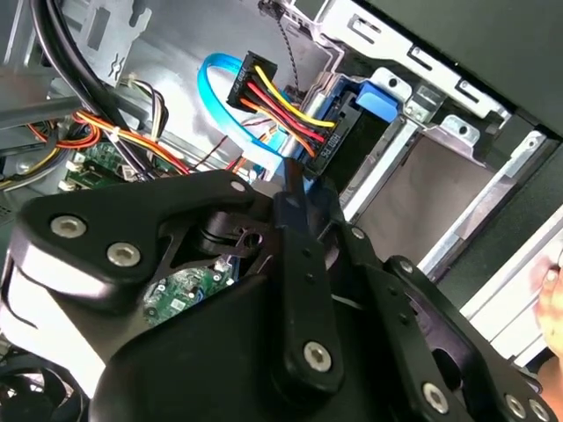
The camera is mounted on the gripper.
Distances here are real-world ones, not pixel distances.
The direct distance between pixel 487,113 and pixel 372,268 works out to 8 cm.
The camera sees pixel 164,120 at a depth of 25 cm.
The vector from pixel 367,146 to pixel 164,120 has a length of 16 cm.
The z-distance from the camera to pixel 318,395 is 6 cm.
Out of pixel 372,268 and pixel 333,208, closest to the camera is pixel 372,268.
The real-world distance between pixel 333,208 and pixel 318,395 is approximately 8 cm.
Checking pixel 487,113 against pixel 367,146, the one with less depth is pixel 487,113.
